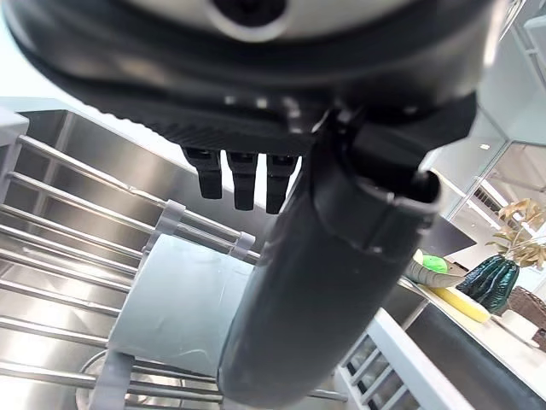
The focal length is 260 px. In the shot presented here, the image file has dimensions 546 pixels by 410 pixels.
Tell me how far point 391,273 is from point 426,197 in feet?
0.066

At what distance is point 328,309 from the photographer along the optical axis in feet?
0.244

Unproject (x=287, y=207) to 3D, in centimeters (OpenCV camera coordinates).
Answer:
(0.1, -0.2, 7.8)

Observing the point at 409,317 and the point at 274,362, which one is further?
the point at 409,317

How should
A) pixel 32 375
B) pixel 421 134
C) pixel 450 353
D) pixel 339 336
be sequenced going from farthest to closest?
pixel 450 353 → pixel 32 375 → pixel 339 336 → pixel 421 134

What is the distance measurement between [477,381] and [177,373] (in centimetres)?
53.0

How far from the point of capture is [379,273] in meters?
0.064

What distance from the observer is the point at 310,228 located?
6.7 cm

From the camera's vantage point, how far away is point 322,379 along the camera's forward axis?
91 millimetres

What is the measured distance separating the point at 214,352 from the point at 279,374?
0.056 metres

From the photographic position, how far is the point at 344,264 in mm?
67

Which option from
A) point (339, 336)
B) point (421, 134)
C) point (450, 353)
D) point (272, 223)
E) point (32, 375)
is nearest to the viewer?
point (421, 134)

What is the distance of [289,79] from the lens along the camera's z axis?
0.045m

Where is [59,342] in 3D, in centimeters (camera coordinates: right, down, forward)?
(-16.3, 9.1, 18.4)

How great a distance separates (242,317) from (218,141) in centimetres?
5.9

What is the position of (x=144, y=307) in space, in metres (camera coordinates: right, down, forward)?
(-0.071, 0.047, 0.131)

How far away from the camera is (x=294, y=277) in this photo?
7.2cm

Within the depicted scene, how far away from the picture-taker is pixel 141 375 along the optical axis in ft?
0.520

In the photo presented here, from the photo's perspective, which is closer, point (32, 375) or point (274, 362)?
point (274, 362)

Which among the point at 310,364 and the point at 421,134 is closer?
the point at 421,134

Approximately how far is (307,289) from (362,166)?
0.120ft

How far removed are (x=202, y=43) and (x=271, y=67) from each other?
0.037ft

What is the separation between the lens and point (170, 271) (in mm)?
140
